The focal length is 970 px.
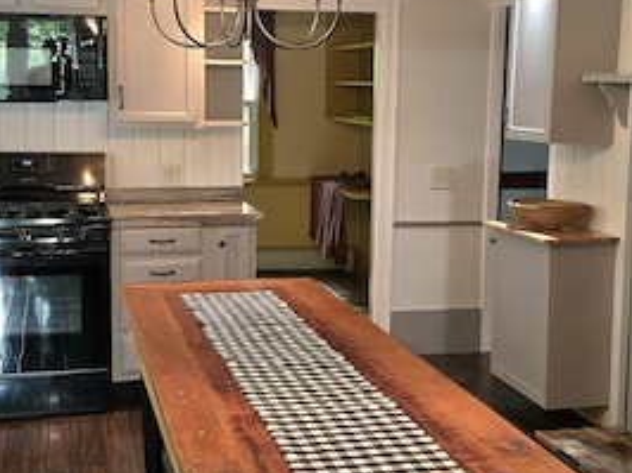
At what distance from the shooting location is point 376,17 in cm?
553

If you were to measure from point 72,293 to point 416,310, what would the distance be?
7.08ft

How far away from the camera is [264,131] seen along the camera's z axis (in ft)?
25.0

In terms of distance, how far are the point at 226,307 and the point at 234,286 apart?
1.12ft

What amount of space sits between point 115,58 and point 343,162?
10.6ft

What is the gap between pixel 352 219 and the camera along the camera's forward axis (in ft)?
23.8

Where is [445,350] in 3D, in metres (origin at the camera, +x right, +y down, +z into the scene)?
(0.79, 0.69, 5.88)

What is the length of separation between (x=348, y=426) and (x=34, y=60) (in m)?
3.25

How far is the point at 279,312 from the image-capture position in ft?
10.3

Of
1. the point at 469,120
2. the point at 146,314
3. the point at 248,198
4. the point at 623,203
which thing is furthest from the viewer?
the point at 248,198

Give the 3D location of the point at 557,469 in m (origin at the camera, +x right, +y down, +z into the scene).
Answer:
(0.48, 0.46, 1.94)

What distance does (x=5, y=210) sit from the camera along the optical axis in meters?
4.73

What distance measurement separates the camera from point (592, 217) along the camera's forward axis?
4.72m

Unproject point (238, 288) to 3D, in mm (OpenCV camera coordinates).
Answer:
(-274, 185, 3480)

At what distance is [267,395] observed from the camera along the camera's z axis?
2289 mm

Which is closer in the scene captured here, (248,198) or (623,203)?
(623,203)

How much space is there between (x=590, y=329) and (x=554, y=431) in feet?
1.66

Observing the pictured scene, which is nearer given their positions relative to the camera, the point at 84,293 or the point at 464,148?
the point at 84,293

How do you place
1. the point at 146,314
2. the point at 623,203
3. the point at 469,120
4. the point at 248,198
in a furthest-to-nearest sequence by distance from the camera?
the point at 248,198, the point at 469,120, the point at 623,203, the point at 146,314

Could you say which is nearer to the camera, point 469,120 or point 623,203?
point 623,203

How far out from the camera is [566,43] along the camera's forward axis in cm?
440

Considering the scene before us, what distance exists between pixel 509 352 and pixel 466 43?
1874 millimetres

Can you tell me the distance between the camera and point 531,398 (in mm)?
4675
